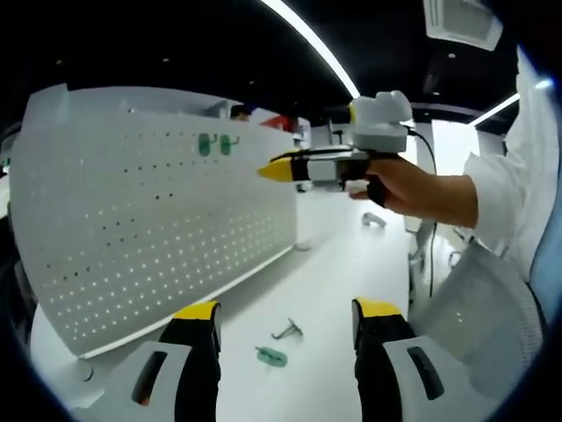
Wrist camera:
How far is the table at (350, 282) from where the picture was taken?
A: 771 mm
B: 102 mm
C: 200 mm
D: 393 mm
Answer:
D: 393 mm
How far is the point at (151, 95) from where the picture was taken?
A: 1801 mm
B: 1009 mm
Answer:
A: 1801 mm
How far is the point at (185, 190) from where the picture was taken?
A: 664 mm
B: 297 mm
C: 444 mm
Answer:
B: 297 mm
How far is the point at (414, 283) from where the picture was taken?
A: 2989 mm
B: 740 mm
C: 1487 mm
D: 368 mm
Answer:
B: 740 mm
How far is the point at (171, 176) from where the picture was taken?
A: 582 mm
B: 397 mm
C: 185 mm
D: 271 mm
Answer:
D: 271 mm
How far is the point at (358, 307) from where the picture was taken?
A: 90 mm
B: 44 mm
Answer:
A: 90 mm
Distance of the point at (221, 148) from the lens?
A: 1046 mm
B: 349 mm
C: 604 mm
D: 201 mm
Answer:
B: 349 mm
